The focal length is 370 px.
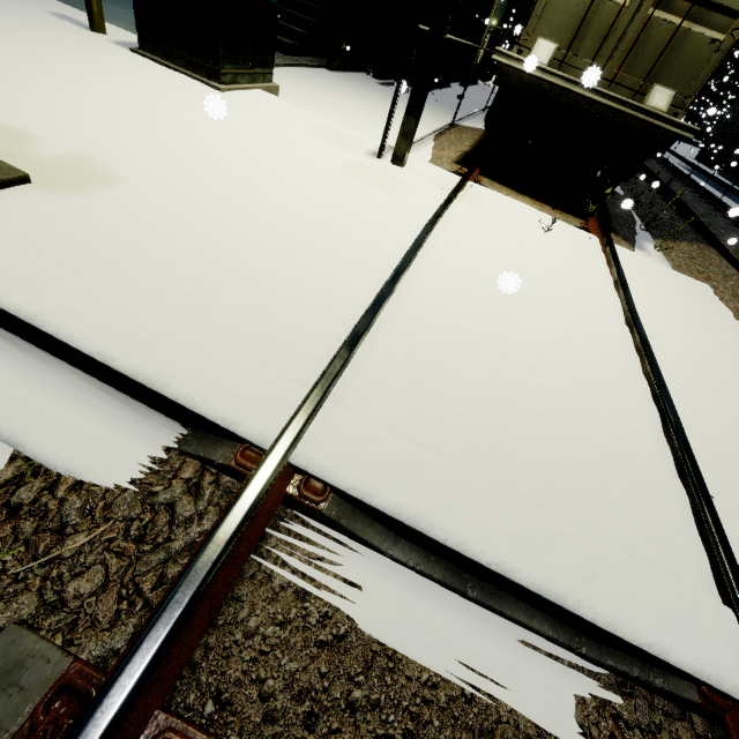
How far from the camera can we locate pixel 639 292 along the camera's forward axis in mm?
4133

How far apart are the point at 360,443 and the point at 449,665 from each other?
0.88 m

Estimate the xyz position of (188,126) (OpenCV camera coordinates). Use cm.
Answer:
(-189, -254, 387)

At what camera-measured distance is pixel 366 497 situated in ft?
5.01

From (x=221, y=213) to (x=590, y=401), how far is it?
2.97 m

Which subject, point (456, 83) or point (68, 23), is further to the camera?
point (456, 83)

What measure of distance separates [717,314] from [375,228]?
13.9 ft

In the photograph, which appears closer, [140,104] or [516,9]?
[140,104]

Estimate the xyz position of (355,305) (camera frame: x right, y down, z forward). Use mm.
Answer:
(-96, -427, 2463)

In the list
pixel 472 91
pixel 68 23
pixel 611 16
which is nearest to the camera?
pixel 611 16

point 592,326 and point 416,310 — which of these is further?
point 592,326

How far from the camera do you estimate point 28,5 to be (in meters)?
5.40

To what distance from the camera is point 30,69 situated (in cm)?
371

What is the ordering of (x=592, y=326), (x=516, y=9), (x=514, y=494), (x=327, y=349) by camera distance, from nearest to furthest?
1. (x=514, y=494)
2. (x=327, y=349)
3. (x=592, y=326)
4. (x=516, y=9)

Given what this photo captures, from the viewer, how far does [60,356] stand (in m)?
1.79

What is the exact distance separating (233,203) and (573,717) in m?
3.57

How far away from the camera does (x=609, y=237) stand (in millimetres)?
4922

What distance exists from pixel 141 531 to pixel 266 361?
35.0 inches

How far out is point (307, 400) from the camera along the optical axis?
1693 mm

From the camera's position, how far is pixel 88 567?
1.26 m

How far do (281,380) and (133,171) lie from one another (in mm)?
2390

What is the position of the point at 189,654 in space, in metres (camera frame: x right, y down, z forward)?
(-0.55, 0.87, 1.13)

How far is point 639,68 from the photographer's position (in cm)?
501
